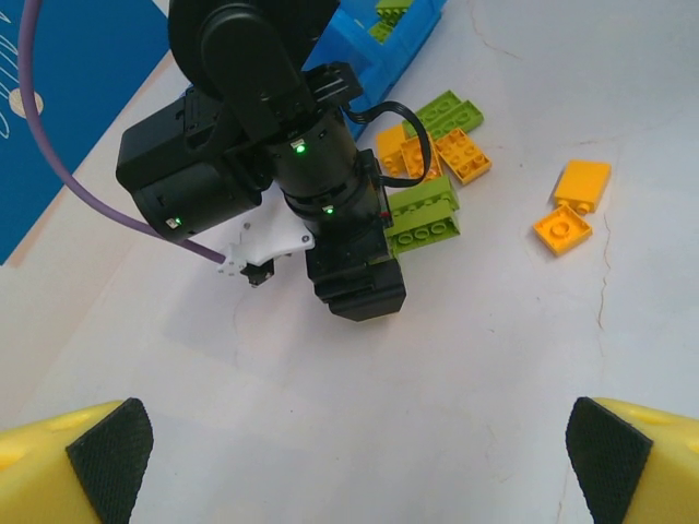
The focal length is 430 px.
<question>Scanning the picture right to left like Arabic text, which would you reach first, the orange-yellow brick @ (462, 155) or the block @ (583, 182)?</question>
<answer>the block</answer>
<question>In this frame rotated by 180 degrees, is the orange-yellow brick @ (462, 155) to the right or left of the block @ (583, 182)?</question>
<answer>right</answer>
